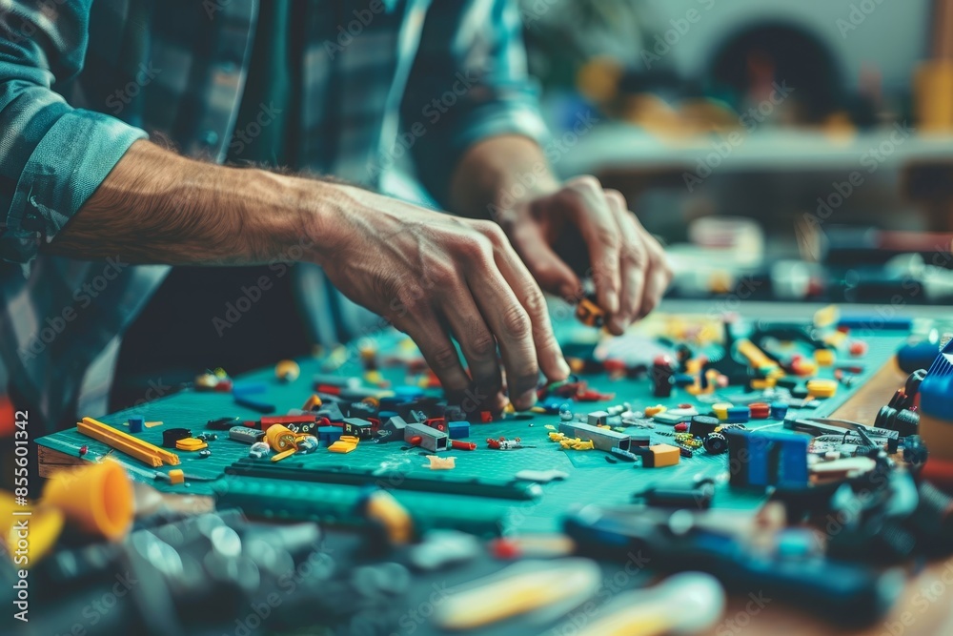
<question>I'd like the real length of the blue plastic block at <777, 460>, please. I need it in cm. Digits only.</question>
<answer>4.0</answer>
<question>Which is more close to camera, the shirt cuff at <476, 133> or the small plastic toy part at <126, 443>?</question>
<answer>small plastic toy part</answer>
